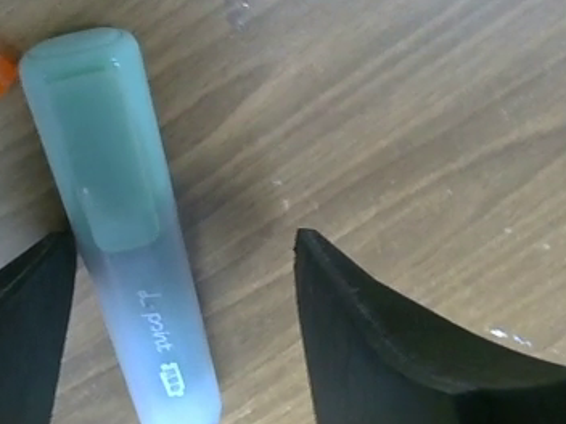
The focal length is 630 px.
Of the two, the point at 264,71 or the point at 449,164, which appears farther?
the point at 449,164

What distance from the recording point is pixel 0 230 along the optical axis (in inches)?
5.56

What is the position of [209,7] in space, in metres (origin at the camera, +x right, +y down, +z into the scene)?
(-0.015, -0.043, 0.128)

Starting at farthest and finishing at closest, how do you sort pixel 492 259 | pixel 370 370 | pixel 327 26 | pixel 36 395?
pixel 492 259
pixel 327 26
pixel 36 395
pixel 370 370

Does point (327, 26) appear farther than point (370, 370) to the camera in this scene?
Yes

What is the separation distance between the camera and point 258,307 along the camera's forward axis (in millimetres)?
180

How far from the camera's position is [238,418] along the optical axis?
0.204 meters

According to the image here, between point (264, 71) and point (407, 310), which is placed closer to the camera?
point (407, 310)

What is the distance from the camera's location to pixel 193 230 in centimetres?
15.8

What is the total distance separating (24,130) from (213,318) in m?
0.075

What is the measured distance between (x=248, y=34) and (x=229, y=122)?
2.1 cm

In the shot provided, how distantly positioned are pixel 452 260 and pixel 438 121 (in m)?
0.049

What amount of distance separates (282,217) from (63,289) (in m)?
0.058

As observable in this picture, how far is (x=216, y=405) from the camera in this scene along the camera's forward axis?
175mm

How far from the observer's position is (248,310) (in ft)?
0.589

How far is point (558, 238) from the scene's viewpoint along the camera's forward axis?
0.662ft

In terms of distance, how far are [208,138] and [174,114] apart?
10 mm

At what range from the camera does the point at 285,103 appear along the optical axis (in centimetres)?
14.7

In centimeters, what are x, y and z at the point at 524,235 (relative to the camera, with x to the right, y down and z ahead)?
(7.1, 0.6, 19.7)

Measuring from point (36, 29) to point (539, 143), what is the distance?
5.24 inches

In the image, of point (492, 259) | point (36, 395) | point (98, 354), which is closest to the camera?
point (36, 395)

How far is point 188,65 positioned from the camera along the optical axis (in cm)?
13.4

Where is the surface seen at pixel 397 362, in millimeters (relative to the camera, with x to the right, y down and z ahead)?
(13, 17, 76)
